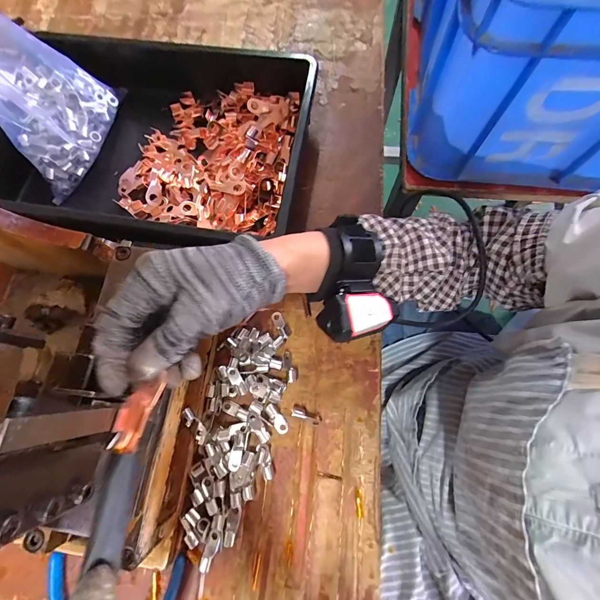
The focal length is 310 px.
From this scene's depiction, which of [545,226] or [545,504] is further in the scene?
[545,226]

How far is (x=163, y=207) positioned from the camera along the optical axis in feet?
1.255

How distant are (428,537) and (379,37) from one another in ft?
2.183

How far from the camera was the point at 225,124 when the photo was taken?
40.4cm

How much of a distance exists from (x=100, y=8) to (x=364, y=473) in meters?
0.767

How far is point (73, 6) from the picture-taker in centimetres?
50.3

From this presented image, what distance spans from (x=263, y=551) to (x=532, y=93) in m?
0.483

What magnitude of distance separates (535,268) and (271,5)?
0.541 meters

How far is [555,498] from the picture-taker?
0.578 feet

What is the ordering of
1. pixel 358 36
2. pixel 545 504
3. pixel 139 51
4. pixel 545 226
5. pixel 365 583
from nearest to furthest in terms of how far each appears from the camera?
pixel 545 504
pixel 545 226
pixel 365 583
pixel 139 51
pixel 358 36

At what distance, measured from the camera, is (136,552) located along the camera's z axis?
0.733 ft

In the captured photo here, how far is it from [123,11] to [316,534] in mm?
759

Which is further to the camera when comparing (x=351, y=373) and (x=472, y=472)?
(x=351, y=373)

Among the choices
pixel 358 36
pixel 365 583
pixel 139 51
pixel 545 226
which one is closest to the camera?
pixel 545 226

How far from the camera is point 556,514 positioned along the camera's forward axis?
172mm

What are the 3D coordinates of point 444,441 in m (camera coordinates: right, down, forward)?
(0.169, 0.165, 0.365)

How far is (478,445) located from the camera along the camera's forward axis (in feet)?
0.808

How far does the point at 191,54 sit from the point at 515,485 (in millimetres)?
507

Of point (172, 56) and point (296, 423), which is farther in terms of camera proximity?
point (172, 56)

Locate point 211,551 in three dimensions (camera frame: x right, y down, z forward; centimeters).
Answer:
(-8.1, 23.1, 28.7)

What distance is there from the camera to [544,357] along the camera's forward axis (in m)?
0.220

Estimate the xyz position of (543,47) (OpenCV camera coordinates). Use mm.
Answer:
(185, -191, 236)

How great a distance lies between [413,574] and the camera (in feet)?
1.192
